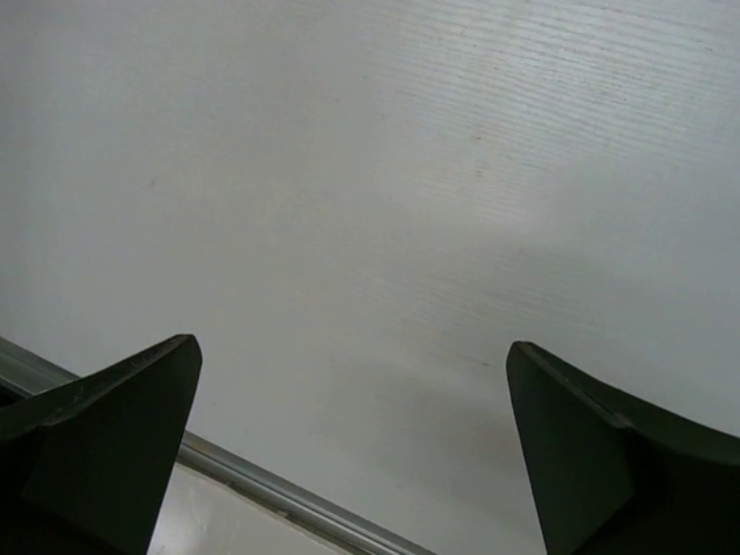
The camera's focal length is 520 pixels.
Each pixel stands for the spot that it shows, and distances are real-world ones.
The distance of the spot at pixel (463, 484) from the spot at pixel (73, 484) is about 0.32 meters.
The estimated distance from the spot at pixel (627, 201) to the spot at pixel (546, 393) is 0.23 meters.
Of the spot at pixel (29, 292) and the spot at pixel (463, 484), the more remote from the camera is the spot at pixel (29, 292).
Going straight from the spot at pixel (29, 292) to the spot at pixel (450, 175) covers 0.42 meters.
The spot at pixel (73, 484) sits 0.09 meters from the camera.
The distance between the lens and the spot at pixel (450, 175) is 0.34 meters.
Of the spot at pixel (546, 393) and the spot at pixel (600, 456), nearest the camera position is the spot at pixel (600, 456).
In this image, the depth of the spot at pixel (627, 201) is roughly 0.31 meters.
